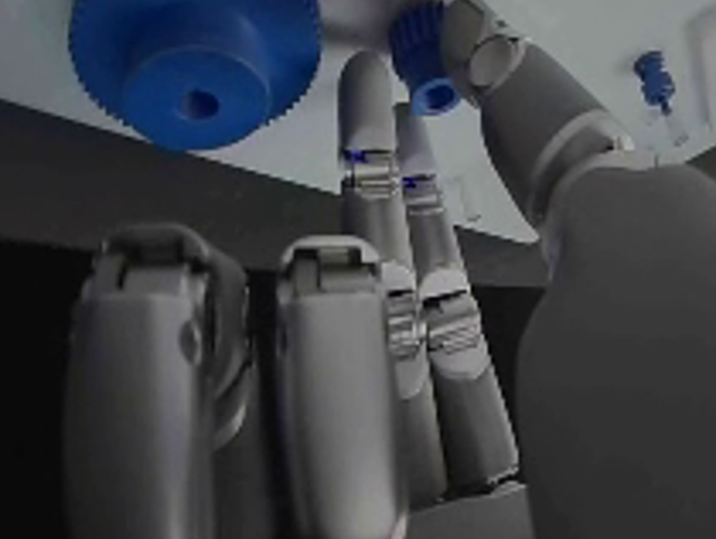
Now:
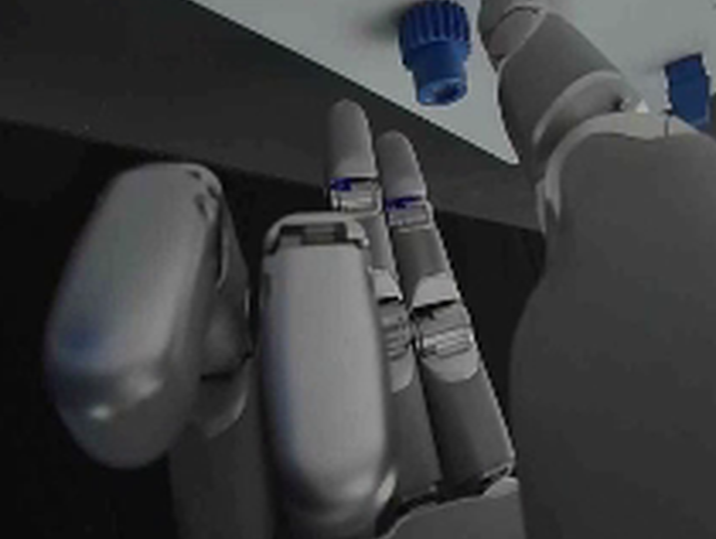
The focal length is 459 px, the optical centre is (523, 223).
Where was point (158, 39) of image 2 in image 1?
[286, 208]
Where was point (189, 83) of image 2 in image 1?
[300, 229]
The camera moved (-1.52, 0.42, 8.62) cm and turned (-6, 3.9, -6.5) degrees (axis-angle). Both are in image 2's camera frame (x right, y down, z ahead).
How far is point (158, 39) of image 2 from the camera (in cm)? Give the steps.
In image 1: (286, 208)
Lens distortion: too large to triangulate
Depth ≈ 11.0 cm
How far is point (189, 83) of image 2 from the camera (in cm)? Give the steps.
In image 1: (300, 229)
Lens distortion: too large to triangulate
Depth ≈ 13.6 cm
